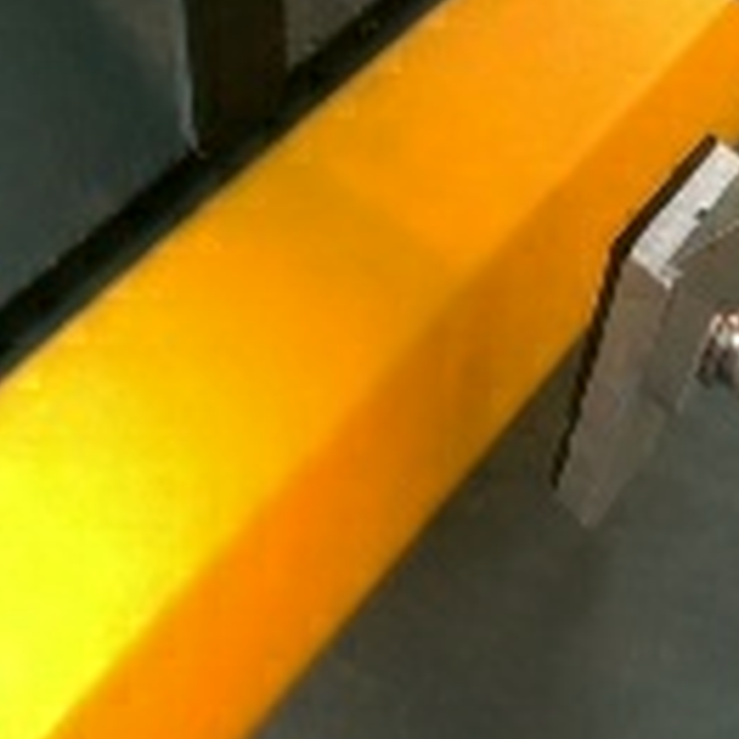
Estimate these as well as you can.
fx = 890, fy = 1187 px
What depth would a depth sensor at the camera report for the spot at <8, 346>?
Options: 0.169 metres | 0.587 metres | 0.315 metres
0.169 metres
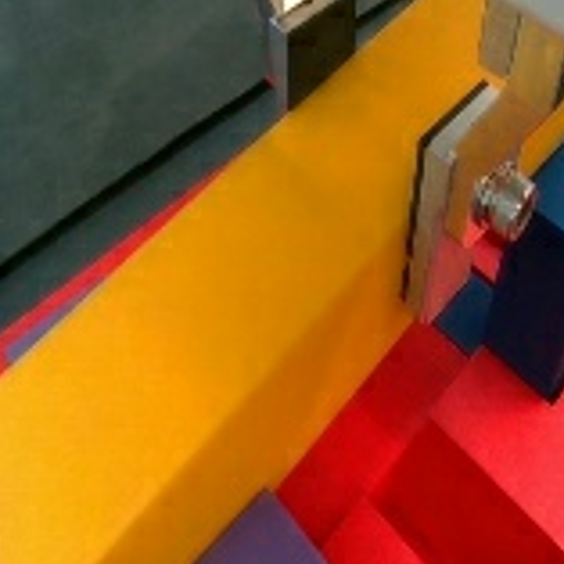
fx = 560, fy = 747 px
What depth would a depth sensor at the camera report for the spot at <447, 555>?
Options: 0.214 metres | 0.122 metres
0.214 metres
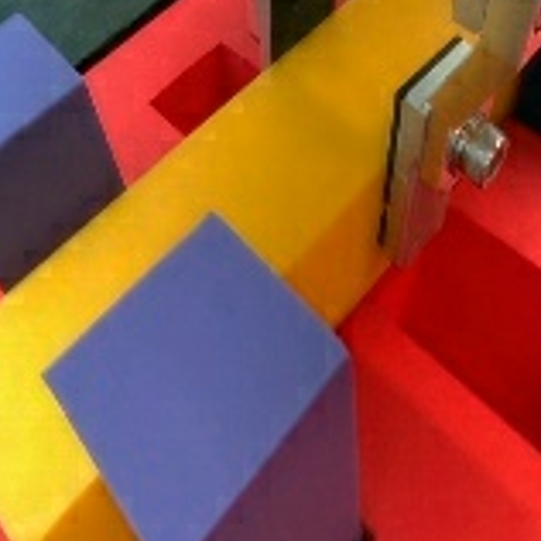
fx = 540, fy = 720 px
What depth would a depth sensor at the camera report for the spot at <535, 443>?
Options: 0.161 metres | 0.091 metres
0.161 metres
